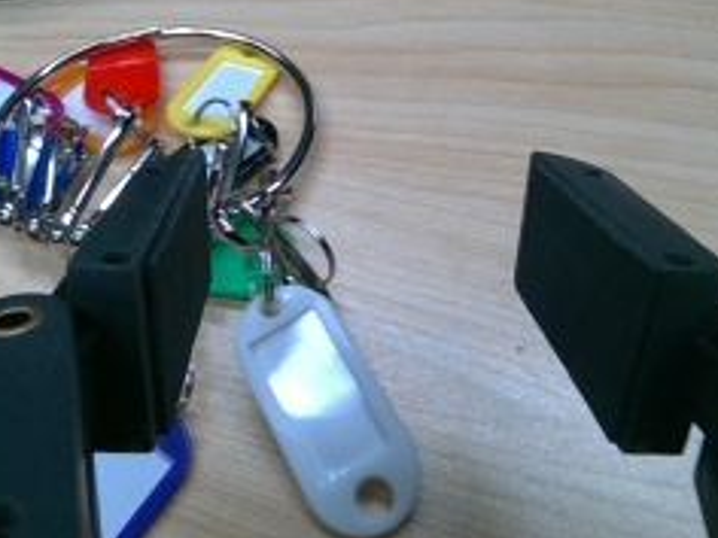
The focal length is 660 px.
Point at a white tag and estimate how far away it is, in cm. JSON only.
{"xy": [324, 411], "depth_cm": 12.4}
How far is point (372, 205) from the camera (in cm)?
16.6
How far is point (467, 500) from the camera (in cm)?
12.1
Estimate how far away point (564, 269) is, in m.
0.089
